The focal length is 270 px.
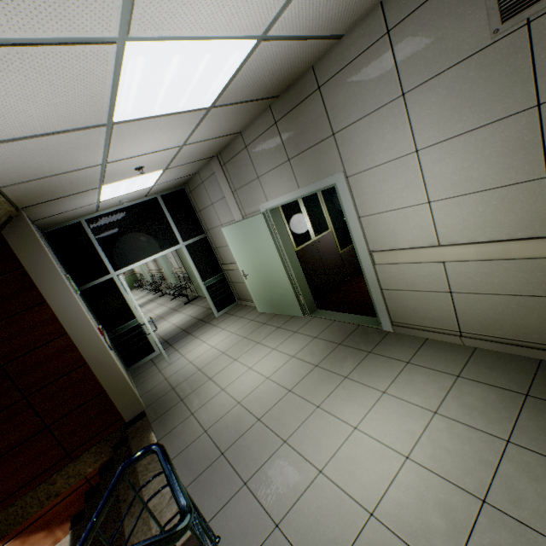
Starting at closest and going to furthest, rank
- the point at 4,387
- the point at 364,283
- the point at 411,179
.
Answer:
the point at 411,179
the point at 4,387
the point at 364,283

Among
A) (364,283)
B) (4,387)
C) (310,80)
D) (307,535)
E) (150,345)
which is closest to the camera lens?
(307,535)

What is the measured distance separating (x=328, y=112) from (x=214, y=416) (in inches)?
152

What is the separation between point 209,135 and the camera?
3.68 m

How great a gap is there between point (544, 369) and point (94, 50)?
401 centimetres

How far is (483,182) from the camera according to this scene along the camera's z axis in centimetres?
223

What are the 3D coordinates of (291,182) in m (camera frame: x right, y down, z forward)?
(0.26, -1.29, 3.87)

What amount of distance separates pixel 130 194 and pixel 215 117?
290cm

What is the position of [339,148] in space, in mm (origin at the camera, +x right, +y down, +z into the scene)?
(744, -1396, 3070)

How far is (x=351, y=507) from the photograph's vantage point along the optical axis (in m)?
1.97

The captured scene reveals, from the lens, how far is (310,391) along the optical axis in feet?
10.6

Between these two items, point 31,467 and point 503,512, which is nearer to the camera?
point 503,512

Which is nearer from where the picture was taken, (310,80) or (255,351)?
(310,80)

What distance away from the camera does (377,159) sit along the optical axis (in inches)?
110

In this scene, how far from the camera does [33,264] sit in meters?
3.54

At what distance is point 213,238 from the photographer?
677cm

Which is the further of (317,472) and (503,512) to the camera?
(317,472)

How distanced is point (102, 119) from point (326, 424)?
338 cm

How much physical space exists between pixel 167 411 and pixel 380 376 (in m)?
3.01

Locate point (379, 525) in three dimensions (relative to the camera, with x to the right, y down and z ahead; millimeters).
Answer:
(707, 1677, 1816)

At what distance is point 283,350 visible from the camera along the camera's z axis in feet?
14.1

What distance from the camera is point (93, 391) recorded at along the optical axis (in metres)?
3.91

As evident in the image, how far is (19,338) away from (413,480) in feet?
14.9
